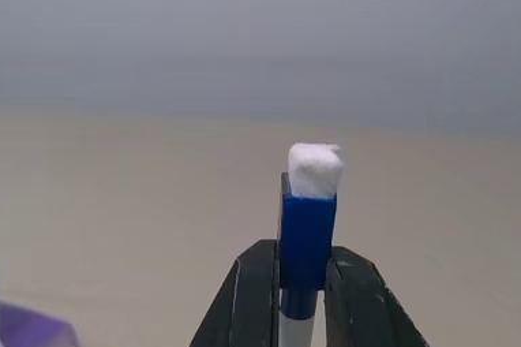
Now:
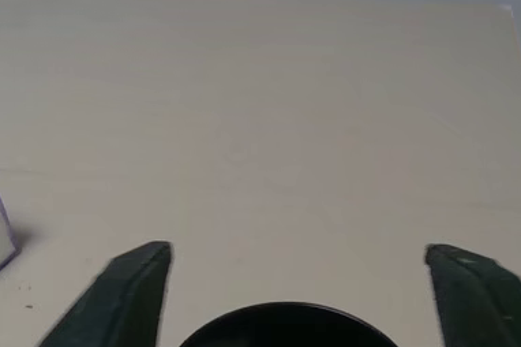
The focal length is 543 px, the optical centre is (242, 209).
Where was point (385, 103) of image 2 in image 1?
[442, 244]
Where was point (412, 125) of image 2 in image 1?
[470, 268]
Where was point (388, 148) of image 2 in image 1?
[446, 293]
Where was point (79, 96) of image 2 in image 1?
[150, 228]
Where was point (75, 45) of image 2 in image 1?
[148, 177]
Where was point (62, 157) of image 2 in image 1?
[131, 290]
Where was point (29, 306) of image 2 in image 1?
out of view
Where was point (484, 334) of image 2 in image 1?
on the gripper
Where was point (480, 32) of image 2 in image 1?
out of view
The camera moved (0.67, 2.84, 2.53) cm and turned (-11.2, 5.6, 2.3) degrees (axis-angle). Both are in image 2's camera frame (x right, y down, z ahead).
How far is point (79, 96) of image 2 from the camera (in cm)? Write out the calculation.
Same point in image 1: (150, 228)
Lens distortion: small
Corrected for the turn = (150, 228) rotated by (11.2, -5.6, -2.3) degrees = (91, 125)
Disparity in y = 125 - 96 = 29 px
Pixels from centre = 125 - 209 = -84 px
Depth = (focal length * move down - pixels from centre * move ahead) / disparity = (543 * 2.84 - (-84) * 2.53) / 29 = (1542.12 - (-212.52)) / 29 = 1754.64 / 29 = 60.5 cm
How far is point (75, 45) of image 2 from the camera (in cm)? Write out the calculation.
Same point in image 1: (148, 177)
Lens distortion: small
Corrected for the turn = (148, 177) rotated by (11.2, -5.6, -2.3) degrees = (85, 71)
Disparity in y = 71 - 45 = 26 px
Pixels from centre = 71 - 209 = -138 px
Depth = (focal length * move down - pixels from centre * move ahead) / disparity = (543 * 2.84 - (-138) * 2.53) / 26 = (1542.12 - (-349.14)) / 26 = 1891.26 / 26 = 72.7 cm
